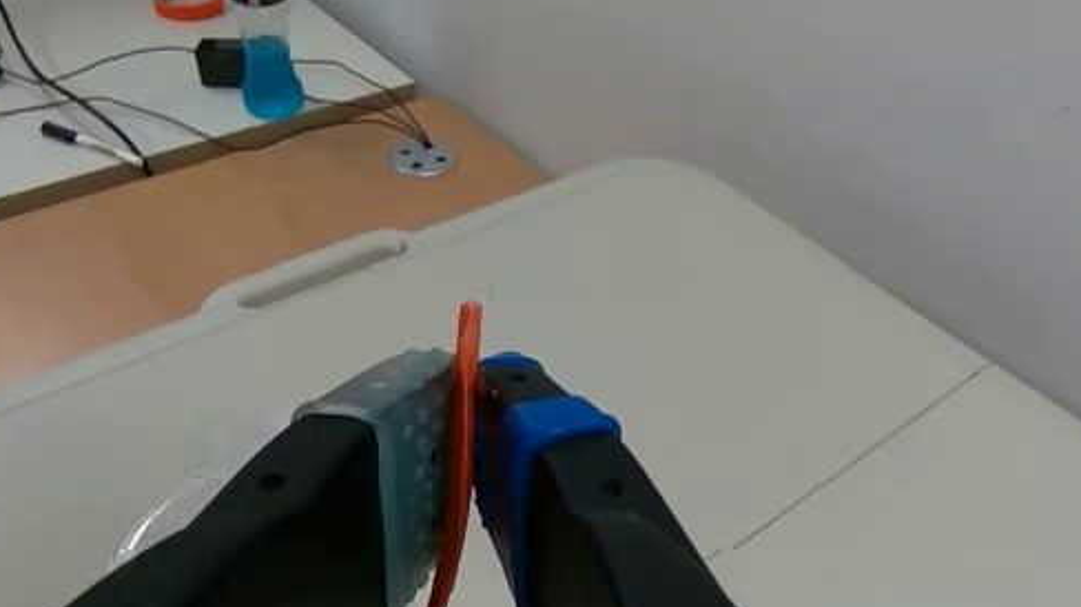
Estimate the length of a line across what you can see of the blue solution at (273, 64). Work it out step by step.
Physical span ≈ 8.9 cm
Opposite edges: (273, 36), (273, 118)
Apparent span = 118 - 36 = 82 px
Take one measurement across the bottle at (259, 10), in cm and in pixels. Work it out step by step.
Physical span ≈ 5.8 cm
Opposite edges: (234, 14), (289, 7)
Apparent span = √((289 - 234)² + (14 - 7)²) = 55 px
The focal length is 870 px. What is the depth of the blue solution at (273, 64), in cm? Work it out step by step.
Depth = focal length × physical span / apparent span = 870 × 8.9 / 82 = 94.4 cm
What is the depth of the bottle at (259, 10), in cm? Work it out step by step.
Depth = focal length × physical span / apparent span = 870 × 5.8 / 55 = 91.7 cm
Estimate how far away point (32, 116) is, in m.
0.94
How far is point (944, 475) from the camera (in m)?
0.43
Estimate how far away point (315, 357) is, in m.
0.45
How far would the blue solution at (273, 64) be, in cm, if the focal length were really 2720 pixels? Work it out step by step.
Depth = focal length × physical span / apparent span = 2720 × 8.9 / 82 = 295.2 cm
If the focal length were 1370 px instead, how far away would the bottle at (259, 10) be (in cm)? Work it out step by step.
Depth = focal length × physical span / apparent span = 1370 × 5.8 / 55 = 144.5 cm
